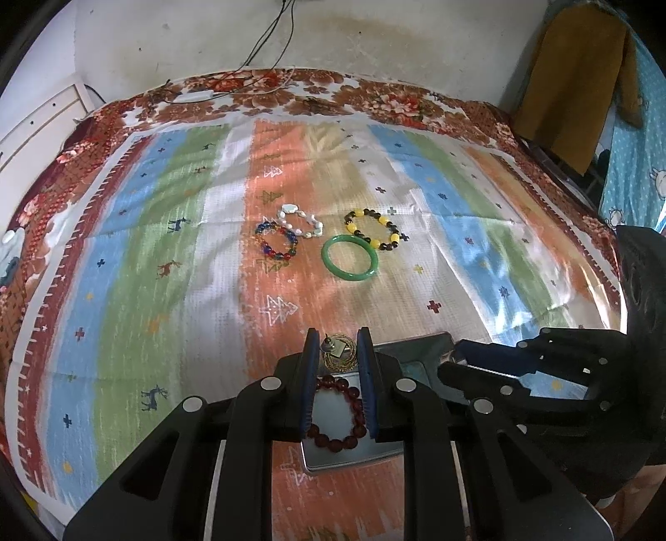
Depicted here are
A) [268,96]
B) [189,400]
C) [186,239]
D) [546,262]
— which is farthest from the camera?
[268,96]

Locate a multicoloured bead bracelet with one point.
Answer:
(277,244)

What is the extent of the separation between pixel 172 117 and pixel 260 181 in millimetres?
512

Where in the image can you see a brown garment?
[575,83]

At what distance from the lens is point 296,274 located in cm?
30.5

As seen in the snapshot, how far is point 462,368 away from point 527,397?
46mm

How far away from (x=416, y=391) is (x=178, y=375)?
229 mm

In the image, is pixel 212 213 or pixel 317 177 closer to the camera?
pixel 212 213

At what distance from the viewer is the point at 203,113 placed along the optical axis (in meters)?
0.576

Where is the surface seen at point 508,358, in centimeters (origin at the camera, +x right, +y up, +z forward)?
(10.6, -5.2, 12.7)

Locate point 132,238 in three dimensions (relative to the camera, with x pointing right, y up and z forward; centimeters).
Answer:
(-30.5, 5.4, 28.8)

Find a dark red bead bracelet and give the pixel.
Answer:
(337,420)

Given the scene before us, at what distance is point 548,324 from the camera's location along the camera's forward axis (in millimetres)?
316

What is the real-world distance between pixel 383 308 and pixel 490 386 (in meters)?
0.184

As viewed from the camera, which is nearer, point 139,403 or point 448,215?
point 139,403

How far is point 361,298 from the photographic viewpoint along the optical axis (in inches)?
11.69

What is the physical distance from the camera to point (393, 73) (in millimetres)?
818

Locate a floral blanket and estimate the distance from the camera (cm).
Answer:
(375, 100), 75.7 cm

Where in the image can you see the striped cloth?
(167,250)

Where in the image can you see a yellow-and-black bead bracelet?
[375,229]

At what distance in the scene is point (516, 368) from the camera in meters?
0.123

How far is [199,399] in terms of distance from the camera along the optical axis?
0.066 metres

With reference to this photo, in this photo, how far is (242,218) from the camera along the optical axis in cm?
34.7
